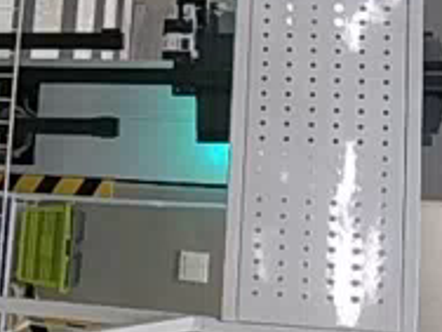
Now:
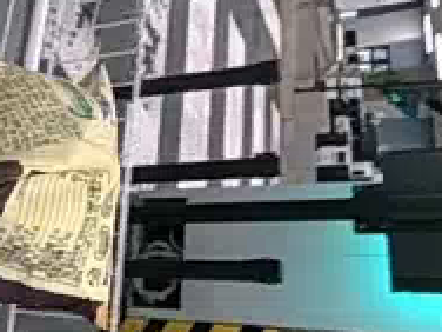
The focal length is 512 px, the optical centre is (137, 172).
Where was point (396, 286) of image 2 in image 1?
[200, 138]
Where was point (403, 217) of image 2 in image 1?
[206, 84]
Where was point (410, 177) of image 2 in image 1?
[215, 54]
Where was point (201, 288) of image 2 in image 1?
[51, 142]
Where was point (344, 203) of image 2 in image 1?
[167, 71]
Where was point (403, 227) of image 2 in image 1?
[208, 91]
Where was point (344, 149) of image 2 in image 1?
[188, 37]
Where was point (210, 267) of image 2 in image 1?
[59, 124]
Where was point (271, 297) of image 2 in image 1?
[110, 154]
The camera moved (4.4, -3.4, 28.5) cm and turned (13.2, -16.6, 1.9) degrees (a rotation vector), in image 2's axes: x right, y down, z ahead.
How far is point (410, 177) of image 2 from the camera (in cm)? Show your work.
Same point in image 1: (215, 54)
Lens distortion: small
With the camera's turn undone = (215, 54) rotated by (-13.2, 16.6, -1.9) degrees = (372, 164)
Disparity in x = 372 − 410 = -38 px
Pixels from centre = 372 − 137 = 235 px
Depth = (focal length × move right − pixels from centre × move ahead) / disparity = (512 × 4.4 − 235 × 28.5) / (-38) = (2252.8 − 6697.5) / (-38) = -4444.7 / (-38) = 117.0 cm
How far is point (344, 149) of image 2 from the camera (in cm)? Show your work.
Same point in image 1: (188, 37)
Lens distortion: small
With the camera's turn undone = (188, 37) rotated by (-13.2, 16.6, -1.9) degrees = (340, 149)
Disparity in x = 340 − 344 = -4 px, too small to triangulate
Estimated depth ≈ 892.3 cm
